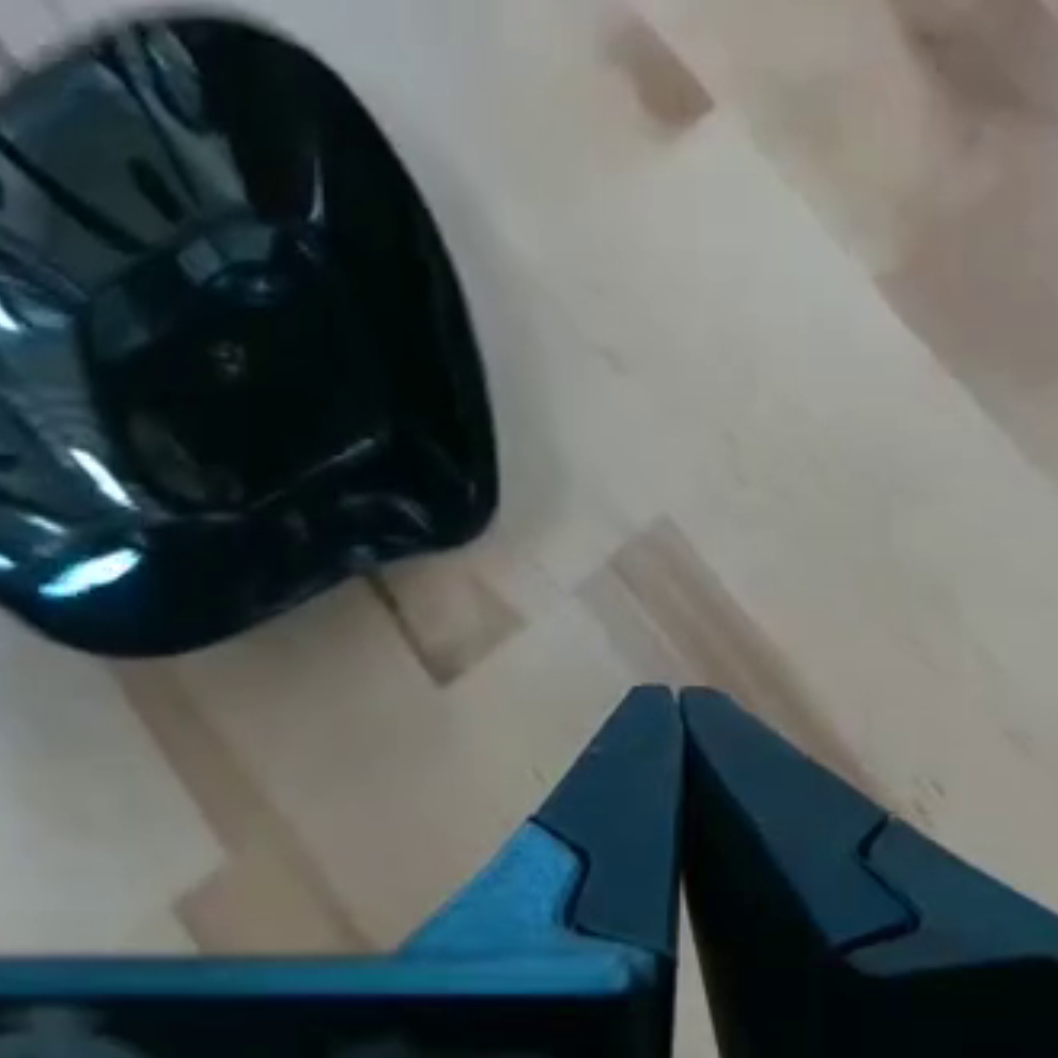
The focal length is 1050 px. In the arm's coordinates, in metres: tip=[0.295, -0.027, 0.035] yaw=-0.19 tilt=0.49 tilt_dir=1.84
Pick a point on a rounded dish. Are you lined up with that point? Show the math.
Rounded dish: pixel (171, 331)
Where the gripper would land: (738, 713)
Error right in the image ≈ -0.075 m
Error up in the image ≈ 0.053 m
Image right, in the arm's axes = (cos(yaw), sin(yaw)) = (cos(-0.19), sin(-0.19)) = (0.982, -0.189)
Image up, in the arm's axes = (-sin(yaw), cos(yaw)) = (0.189, 0.982)
Move = error right × image right + error up × image up = -0.075 × (0.982, -0.189) + 0.053 × (0.189, 0.982) = (-0.064, 0.066) m
New position = tip + move = (0.295, -0.027) + (-0.064, 0.066) = (0.231, 0.039) m
Length of the move = √((-0.064)² + 0.066²) = 0.092 m
Lined up (within 0.02 m)? 0.092 ≥ 0.02, so no
